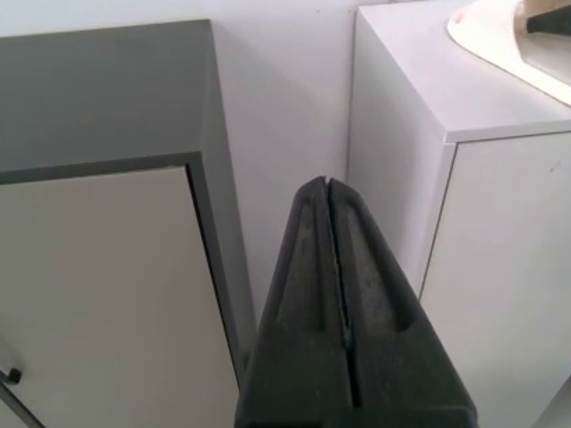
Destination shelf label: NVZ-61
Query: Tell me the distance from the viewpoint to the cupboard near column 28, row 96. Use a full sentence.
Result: The camera is separated from the cupboard near column 28, row 96 by 0.418 m.
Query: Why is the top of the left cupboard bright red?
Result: It isn't red; the top of the left cupboard is dark grey.
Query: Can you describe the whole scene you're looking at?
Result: A cupboard with a grey frame and a pale door stands on the left, and a white one stands on the right, with a gap between them showing a white wall. A white rounded object, with something dark at its edge, sits on top of the right cupboard and is partly cut off by the frame. My black gripper fingers point up into the middle of the view.
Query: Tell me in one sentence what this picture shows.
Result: My closed black gripper is in front of two cupboards that stand against a white wall, with a white rounded object on top of the right one.
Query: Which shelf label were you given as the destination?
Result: Shelf label NVZ-61.
